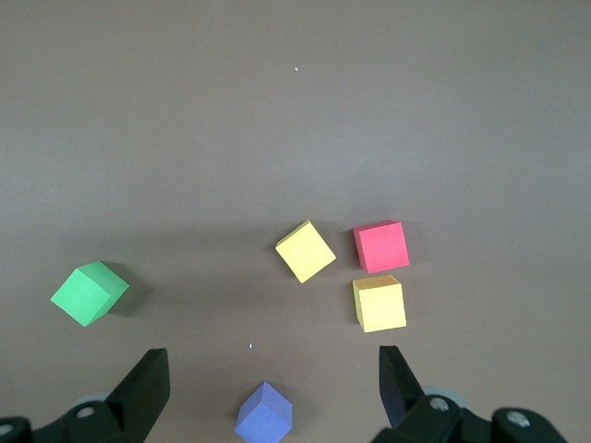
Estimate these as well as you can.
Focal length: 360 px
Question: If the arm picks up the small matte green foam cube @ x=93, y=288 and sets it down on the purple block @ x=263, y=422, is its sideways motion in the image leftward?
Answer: no

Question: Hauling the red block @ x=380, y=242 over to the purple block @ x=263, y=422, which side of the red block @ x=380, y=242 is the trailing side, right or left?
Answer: right

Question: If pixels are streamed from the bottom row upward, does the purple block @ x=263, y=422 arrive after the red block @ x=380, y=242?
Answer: no

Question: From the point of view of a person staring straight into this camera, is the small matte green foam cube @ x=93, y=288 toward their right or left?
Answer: right

